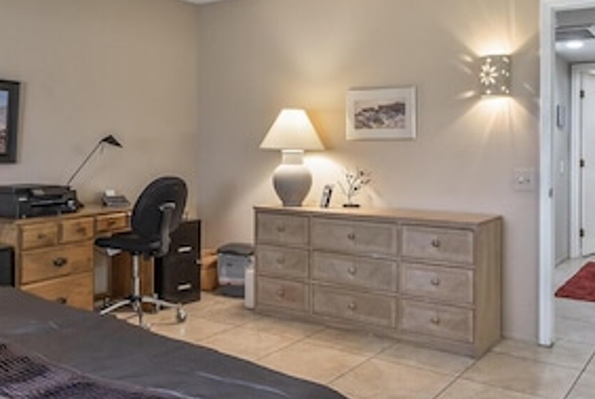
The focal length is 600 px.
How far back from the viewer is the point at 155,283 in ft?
16.1

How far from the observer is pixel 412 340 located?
3.94 metres

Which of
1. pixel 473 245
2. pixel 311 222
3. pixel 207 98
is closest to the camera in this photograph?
pixel 473 245

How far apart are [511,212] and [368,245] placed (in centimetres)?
98

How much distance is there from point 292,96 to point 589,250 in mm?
4168

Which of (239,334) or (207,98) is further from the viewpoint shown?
(207,98)

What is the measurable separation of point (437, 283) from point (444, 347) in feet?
1.27

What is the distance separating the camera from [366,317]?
4.12 meters

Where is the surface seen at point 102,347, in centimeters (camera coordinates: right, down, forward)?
(-56, 42, 181)

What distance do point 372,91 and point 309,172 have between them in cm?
79

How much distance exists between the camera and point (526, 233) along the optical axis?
3915 millimetres

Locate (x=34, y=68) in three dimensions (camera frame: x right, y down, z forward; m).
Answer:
(-1.90, -0.96, 4.29)

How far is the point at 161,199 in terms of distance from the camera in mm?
4084

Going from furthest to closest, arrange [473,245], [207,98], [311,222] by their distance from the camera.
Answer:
[207,98] > [311,222] > [473,245]

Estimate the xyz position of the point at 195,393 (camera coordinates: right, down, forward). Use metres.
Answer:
(-0.24, 0.45, 1.48)

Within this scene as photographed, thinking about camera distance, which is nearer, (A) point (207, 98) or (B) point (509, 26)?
(B) point (509, 26)

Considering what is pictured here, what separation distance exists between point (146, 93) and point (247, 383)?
3.98 metres

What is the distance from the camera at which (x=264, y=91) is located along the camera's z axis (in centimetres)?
513

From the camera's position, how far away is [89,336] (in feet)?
6.23

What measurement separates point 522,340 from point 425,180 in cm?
123

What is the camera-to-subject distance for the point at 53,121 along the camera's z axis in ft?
14.6

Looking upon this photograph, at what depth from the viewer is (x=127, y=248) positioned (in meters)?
4.10
